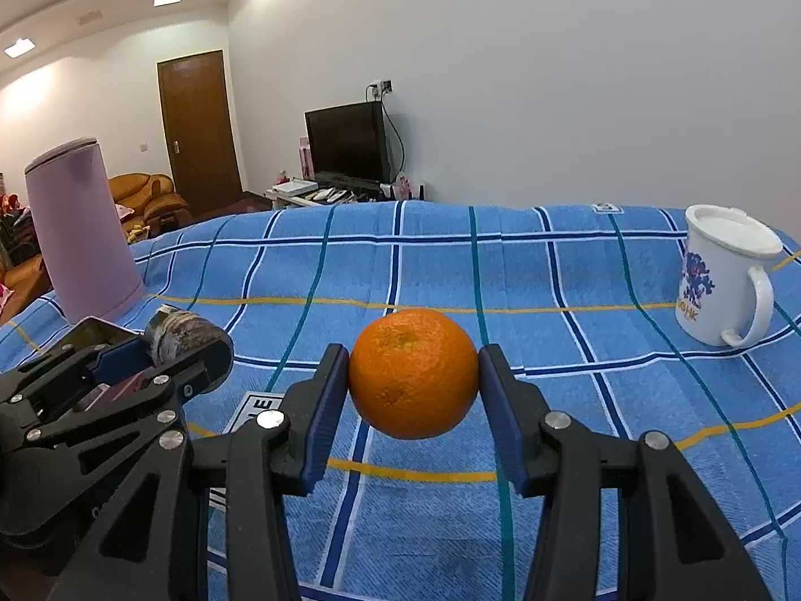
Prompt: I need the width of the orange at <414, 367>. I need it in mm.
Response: 42 mm

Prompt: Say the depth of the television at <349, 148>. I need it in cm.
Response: 191.5 cm

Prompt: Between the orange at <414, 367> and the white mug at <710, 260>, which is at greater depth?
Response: the white mug

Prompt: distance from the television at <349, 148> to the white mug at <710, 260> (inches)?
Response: 76.3 in

